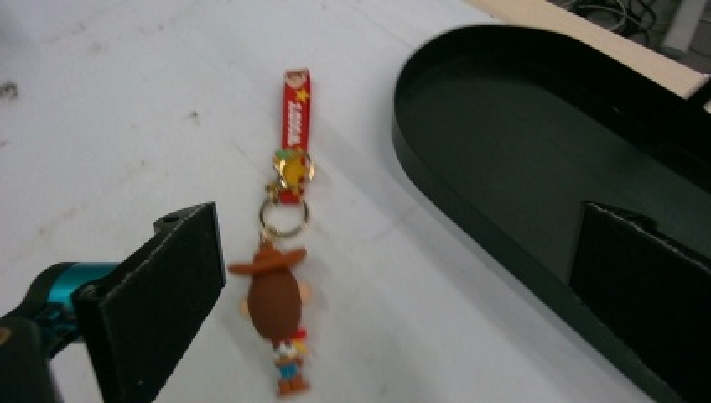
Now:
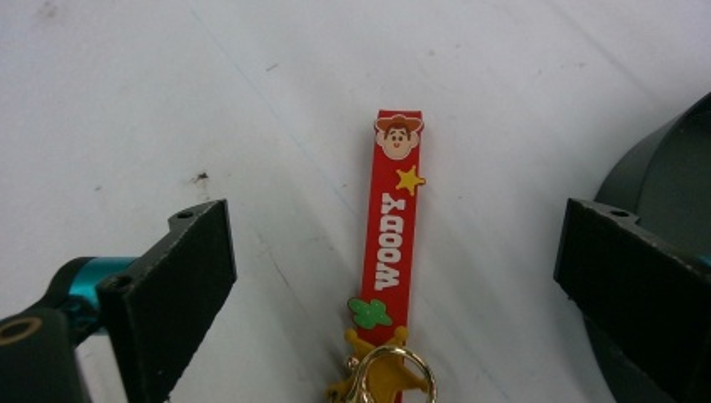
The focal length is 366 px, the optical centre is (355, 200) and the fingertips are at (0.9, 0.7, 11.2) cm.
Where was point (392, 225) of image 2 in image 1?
[295, 116]
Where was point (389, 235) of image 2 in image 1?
[294, 121]
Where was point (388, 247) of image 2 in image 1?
[294, 126]
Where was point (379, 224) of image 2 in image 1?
[289, 116]
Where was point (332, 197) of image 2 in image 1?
[265, 114]
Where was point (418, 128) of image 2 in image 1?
[306, 73]
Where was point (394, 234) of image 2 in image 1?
[297, 120]
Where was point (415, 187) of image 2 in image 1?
[306, 99]
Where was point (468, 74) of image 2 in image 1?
[334, 56]
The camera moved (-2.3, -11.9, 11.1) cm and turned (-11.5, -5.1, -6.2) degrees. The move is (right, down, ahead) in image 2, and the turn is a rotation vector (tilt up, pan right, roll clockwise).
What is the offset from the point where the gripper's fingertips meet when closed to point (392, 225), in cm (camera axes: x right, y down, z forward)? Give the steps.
In image 1: (295, 116)
Lens distortion: small
With the camera's turn undone = (295, 116) rotated by (11.5, 5.1, 6.2) degrees = (339, 30)
Disparity in y = 30 − 225 = -195 px
Pixels from centre = 30 − 200 = -170 px
Depth = (focal length × move down − pixels from centre × move ahead) / disparity = (366 × (-11.9) − (-170) × 11.1) / (-195) = (-4355.4 − (-1887)) / (-195) = -2468.4 / (-195) = 12.7 cm
Right of the camera = (x − centre x) × depth / focal length = (392 − 355) × 12.7 / 366 = 1.3 cm
Down from the camera = (y − centre y) × depth / focal length = (225 − 200) × 12.7 / 366 = 0.9 cm
Offset = (right, down, depth) − fingertips = (1.3, 0.9, 12.7) − (0.9, 0.7, 11.2) = (0.4, 0.2, 1.5) cm
Between the fingers? maybe
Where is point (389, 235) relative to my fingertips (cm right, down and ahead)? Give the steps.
In image 1: (294, 121)
Lens distortion: small
With the camera's turn undone = (294, 121) rotated by (11.5, 5.1, 6.2) degrees = (338, 36)
Disparity in y = 36 − 235 = -199 px
Pixels from centre = 36 − 200 = -164 px
Depth = (focal length × move down − pixels from centre × move ahead) / disparity = (366 × (-11.9) − (-164) × 11.1) / (-199) = (-4355.4 − (-1820.4)) / (-199) = -2535 / (-199) = 12.7 cm
Right of the camera = (x − centre x) × depth / focal length = (389 − 355) × 12.7 / 366 = 1.2 cm
Down from the camera = (y − centre y) × depth / focal length = (235 − 200) × 12.7 / 366 = 1.2 cm
Offset = (right, down, depth) − fingertips = (1.2, 1.2, 12.7) − (0.9, 0.7, 11.2) = (0.3, 0.5, 1.5) cm
Between the fingers? maybe
